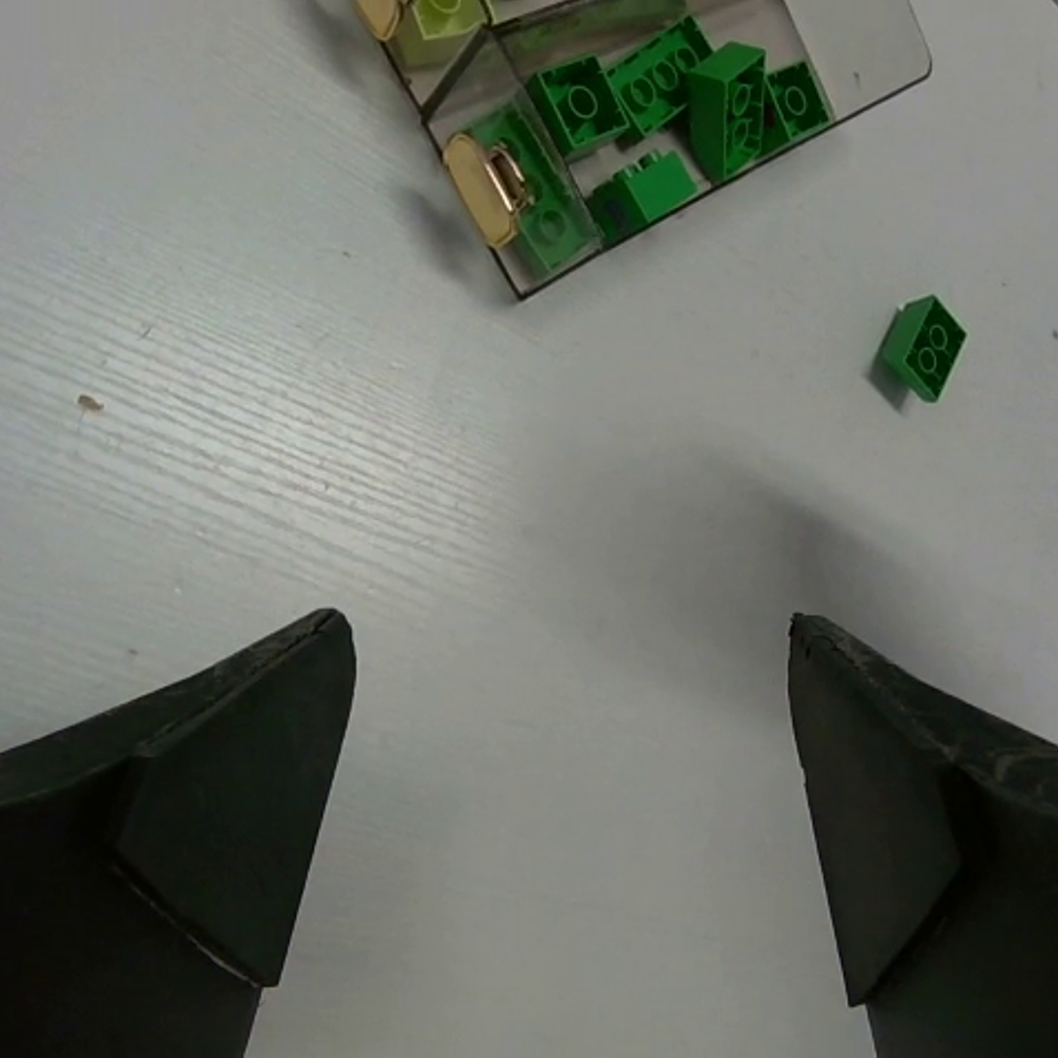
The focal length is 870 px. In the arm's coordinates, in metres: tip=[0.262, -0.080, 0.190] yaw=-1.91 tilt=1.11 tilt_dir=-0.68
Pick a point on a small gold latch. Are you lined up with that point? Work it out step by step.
Small gold latch: at (488, 182)
Spot straight below the gripper: (300, 634)
Gap right in the image ~ 0.043 m
Gap up in the image ~ 0.154 m
Image right, in the arm's axes = (cos(yaw), sin(yaw)) = (cos(-1.91), sin(-1.91)) = (-0.333, -0.943)
Image up, in the arm's axes = (-sin(yaw), cos(yaw)) = (0.943, -0.333)
Move = gap right * image right + gap up * image up = 0.043 * (-0.333, -0.943) + 0.154 * (0.943, -0.333) = (0.131, -0.092) m
Goal = tip + move = (0.262, -0.080) + (0.131, -0.092) = (0.393, -0.172) m
Distance to move = sqrt(0.131**2 + (-0.092)**2) = 0.160 m
Lined up (within 0.02 m)? 0.160 >= 0.02, so no
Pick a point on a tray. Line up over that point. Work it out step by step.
Tray: at (893, 63)
Spot straight below the gripper: (300, 634)
Gap right in the image ~ 0.245 m
Gap up in the image ~ 0.269 m
Image right, in the arm's axes = (cos(yaw), sin(yaw)) = (cos(-1.91), sin(-1.91)) = (-0.333, -0.943)
Image up, in the arm's axes = (-sin(yaw), cos(yaw)) = (0.943, -0.333)
Move = gap right * image right + gap up * image up = 0.245 * (-0.333, -0.943) + 0.269 * (0.943, -0.333) = (0.172, -0.321) m
Goal = tip + move = (0.262, -0.080) + (0.172, -0.321) = (0.434, -0.401) m
Distance to move = sqrt(0.172**2 + (-0.321)**2) = 0.364 m
Lined up before the move (within 0.02 m)? 0.364 >= 0.02, so no
